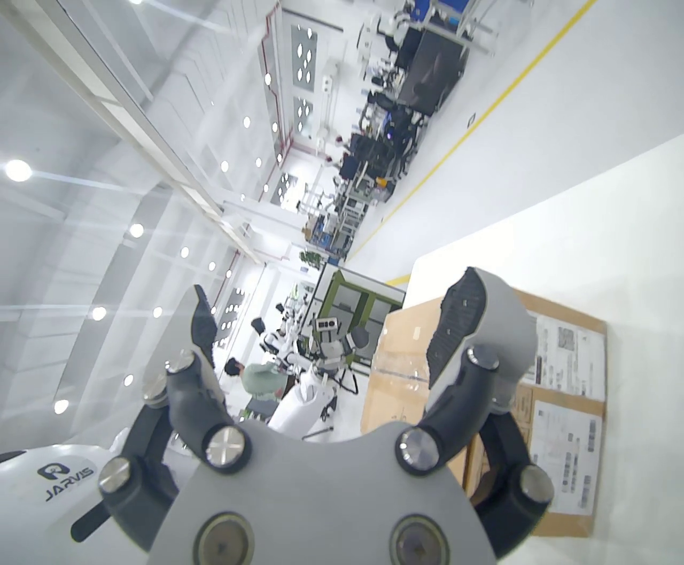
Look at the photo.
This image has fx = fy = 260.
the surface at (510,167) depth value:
162 cm
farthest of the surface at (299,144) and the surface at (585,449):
the surface at (299,144)
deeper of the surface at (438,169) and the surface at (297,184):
the surface at (297,184)
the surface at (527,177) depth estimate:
142 cm
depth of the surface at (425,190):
310 cm
